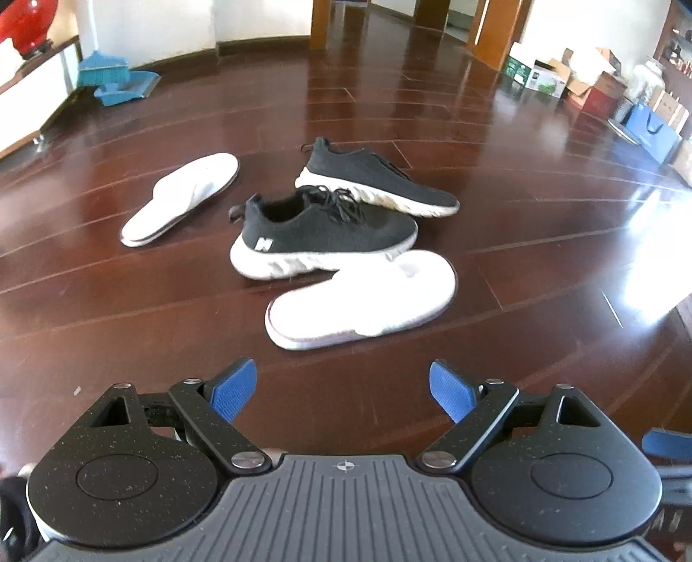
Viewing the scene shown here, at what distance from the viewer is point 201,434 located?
0.226 ft

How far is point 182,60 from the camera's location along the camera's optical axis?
98.7 centimetres

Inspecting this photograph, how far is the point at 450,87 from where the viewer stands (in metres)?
1.06

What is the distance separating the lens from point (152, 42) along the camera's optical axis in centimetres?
86.3

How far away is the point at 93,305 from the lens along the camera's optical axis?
411 mm

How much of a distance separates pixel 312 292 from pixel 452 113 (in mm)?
826

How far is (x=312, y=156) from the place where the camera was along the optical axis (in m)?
0.52

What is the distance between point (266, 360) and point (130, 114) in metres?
0.95

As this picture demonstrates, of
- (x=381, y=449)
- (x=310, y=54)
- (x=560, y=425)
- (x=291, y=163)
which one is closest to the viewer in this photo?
(x=560, y=425)

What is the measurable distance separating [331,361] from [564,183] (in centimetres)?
84.2

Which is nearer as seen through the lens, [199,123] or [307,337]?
[307,337]

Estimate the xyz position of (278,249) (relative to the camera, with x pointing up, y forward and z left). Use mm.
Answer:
(55, 426, 88)

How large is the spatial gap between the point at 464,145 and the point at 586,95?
158.1 centimetres

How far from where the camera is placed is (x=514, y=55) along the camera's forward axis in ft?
4.40

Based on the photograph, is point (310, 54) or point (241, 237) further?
point (310, 54)

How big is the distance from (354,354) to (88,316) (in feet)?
1.38

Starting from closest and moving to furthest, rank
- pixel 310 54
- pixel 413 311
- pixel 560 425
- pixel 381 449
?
pixel 560 425 < pixel 381 449 < pixel 413 311 < pixel 310 54

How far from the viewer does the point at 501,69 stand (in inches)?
57.85

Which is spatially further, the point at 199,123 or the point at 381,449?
the point at 199,123

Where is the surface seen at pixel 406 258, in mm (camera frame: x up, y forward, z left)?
(48, 476, -91)

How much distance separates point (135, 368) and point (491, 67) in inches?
86.92

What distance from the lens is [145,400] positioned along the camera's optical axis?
84 mm

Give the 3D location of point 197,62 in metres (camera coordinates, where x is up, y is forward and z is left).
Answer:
(0.964, 1.019, 0.622)
